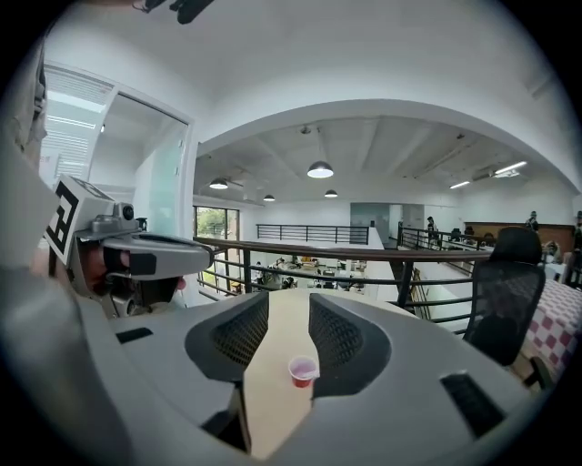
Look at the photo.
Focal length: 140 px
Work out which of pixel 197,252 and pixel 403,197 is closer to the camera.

Pixel 197,252

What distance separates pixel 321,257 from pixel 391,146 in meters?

4.78m

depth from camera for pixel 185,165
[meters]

1.24m

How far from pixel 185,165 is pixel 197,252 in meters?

1.73m

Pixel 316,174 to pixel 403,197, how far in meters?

5.37m

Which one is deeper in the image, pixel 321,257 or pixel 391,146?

Pixel 391,146

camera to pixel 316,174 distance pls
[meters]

2.70m

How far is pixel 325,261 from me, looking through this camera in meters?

8.66m

